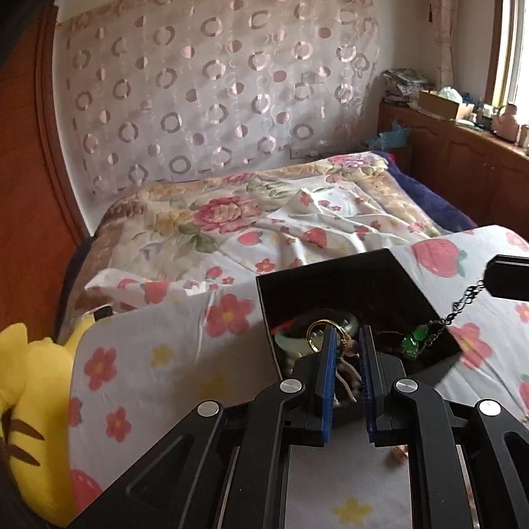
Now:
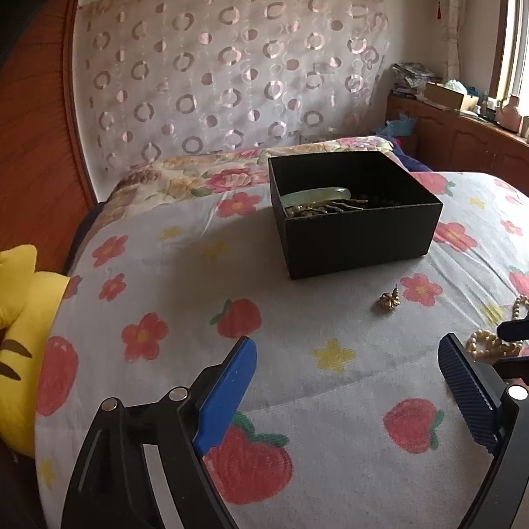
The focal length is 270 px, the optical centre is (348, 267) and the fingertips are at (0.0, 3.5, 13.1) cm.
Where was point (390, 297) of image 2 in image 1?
[402, 450]
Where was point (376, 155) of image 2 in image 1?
[383, 255]
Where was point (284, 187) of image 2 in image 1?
[275, 315]
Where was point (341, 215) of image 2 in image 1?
[352, 404]
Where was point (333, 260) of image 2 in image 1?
[343, 421]
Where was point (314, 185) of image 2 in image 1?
[311, 304]
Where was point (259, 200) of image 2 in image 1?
[250, 308]
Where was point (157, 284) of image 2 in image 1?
[161, 430]
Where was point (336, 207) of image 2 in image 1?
[343, 365]
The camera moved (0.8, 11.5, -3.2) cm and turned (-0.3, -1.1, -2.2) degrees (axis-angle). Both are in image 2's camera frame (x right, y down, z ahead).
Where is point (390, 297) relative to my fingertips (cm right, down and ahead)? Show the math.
Match in image 1: (402, 450)
Lens distortion: too large to triangulate
Depth by eye ≈ 19.7 cm
Right of the camera = (x - centre x) · depth / focal length = (390 - 348) · 19.7 / 270 = 3.1 cm
Down from the camera = (y - centre y) · depth / focal length = (297 - 267) · 19.7 / 270 = 2.2 cm
From the fingertips = (right, down, depth) - fingertips = (3.1, 2.2, 19.7) - (0.0, 3.5, 13.1) = (3.1, -1.3, 6.6) cm
If I closed now, would that point be between the fingertips? no
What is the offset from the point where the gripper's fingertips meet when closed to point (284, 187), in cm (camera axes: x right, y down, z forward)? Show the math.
Match in image 1: (275, 315)
Lens distortion: small
With the camera's turn undone = (275, 315) rotated by (0.3, 1.1, 2.2) degrees = (279, 311)
Disparity in y = 311 - 187 = 124 px
Pixels from centre = 311 - 267 = 44 px
Depth = (focal length · move down - pixels from centre · move ahead) / disparity = (270 · 11.5 - 44 · (-3.2)) / 124 = (3105 - (-140.8)) / 124 = 3245.8 / 124 = 26.2 cm
Right of the camera ≈ -6.5 cm
Down from the camera ≈ -8.1 cm
From the fingertips = (right, down, depth) - fingertips = (-6.5, -8.1, 26.2) - (0.0, 3.5, 13.1) = (-6.5, -11.6, 13.1) cm
If I closed now, would that point be between the fingertips? no
